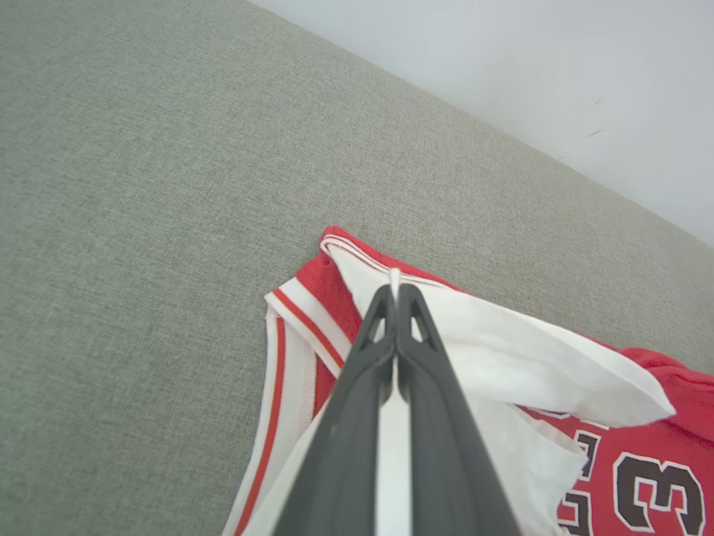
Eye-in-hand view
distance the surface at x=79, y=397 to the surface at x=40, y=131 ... 14.3 cm.
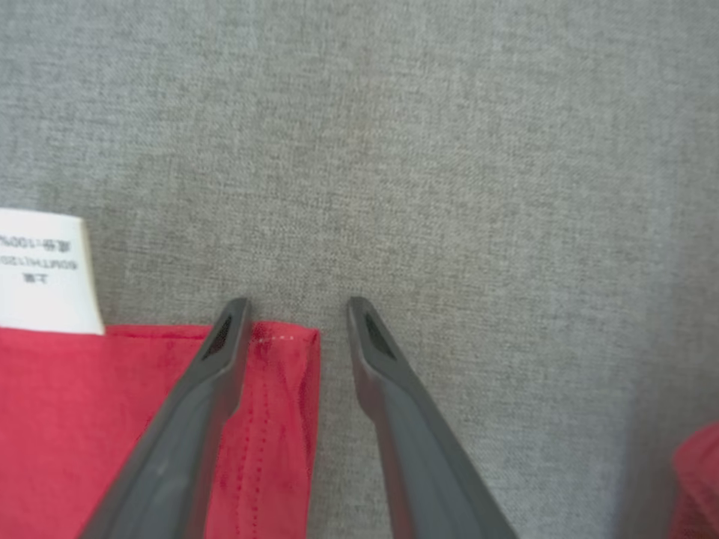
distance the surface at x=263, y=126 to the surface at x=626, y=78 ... 10.1 cm.
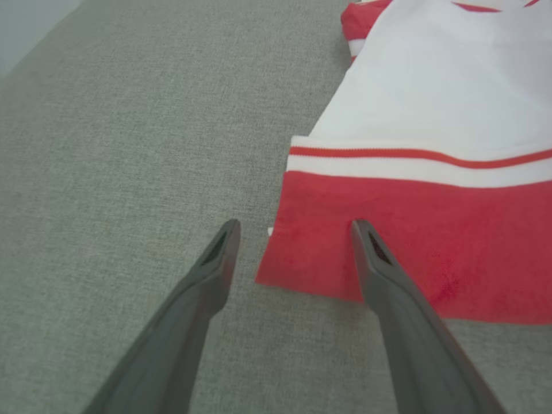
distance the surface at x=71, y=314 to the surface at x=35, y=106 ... 15.9 cm.
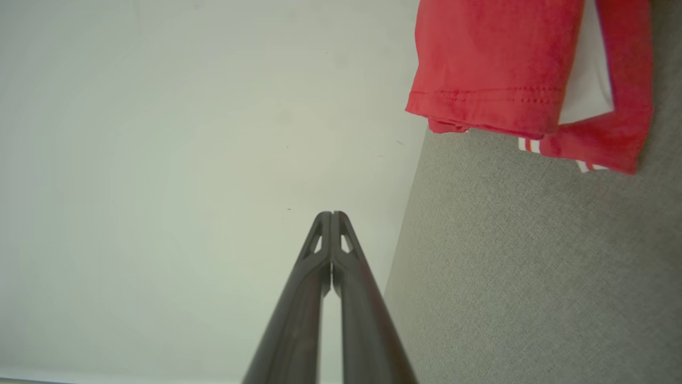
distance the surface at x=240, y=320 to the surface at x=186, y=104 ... 55.6 cm.
